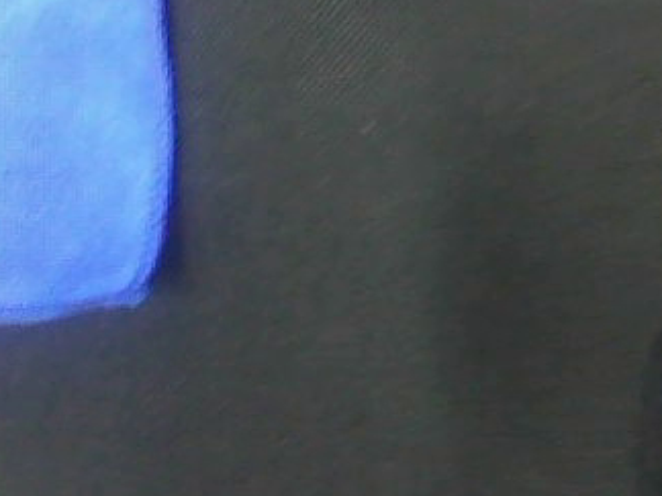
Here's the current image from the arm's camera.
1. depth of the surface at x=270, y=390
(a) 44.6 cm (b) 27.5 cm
(b) 27.5 cm
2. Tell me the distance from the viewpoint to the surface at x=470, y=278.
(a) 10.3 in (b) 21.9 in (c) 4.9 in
(a) 10.3 in
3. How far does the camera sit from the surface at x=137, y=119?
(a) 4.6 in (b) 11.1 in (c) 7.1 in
(b) 11.1 in
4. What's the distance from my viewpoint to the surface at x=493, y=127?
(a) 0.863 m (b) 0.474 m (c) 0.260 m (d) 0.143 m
(c) 0.260 m
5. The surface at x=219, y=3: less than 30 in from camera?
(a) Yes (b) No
(a) Yes
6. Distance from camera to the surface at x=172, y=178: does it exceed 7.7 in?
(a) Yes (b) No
(a) Yes
